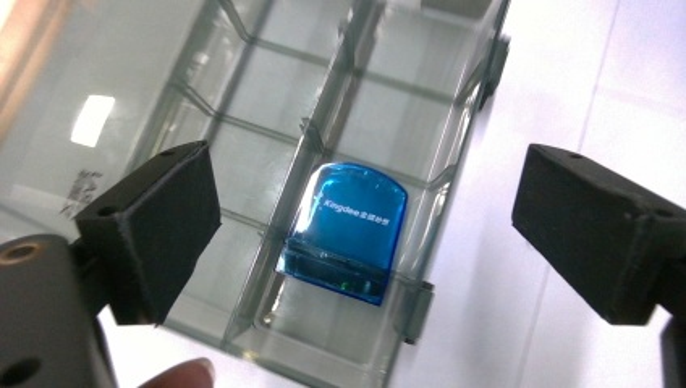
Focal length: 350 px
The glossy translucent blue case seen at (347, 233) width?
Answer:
I'd say 4.7 centimeters.
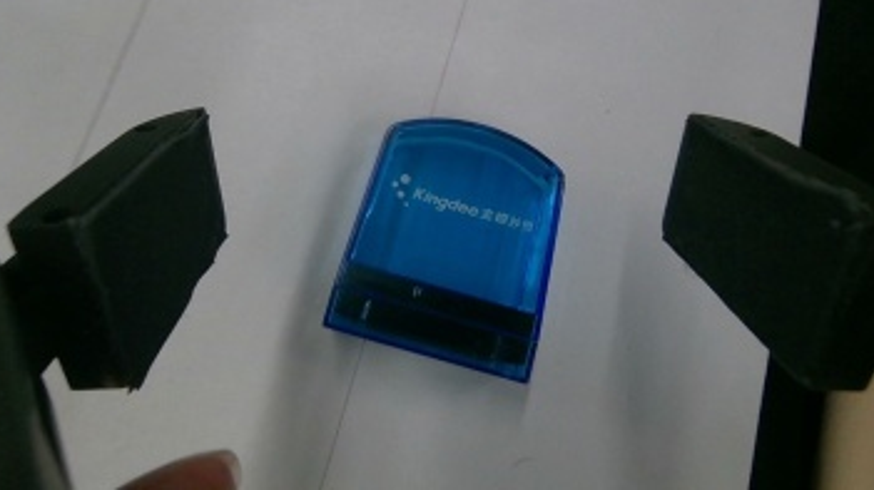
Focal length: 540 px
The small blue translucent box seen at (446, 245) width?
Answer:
I'd say 4.8 centimeters.
